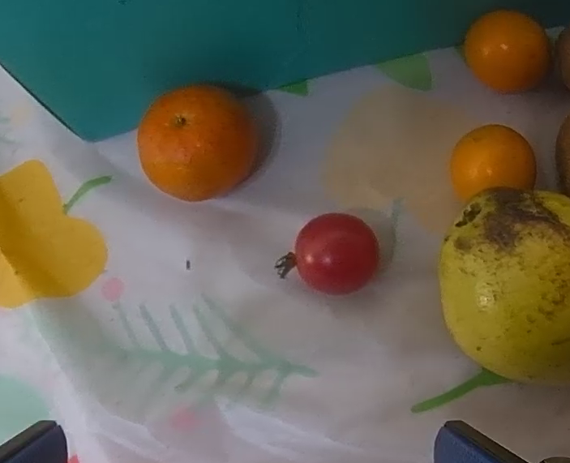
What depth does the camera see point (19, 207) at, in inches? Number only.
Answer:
10.1
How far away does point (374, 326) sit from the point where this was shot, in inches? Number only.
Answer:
8.3
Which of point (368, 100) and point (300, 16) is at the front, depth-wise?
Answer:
point (300, 16)
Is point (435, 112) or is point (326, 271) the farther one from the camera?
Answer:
point (435, 112)
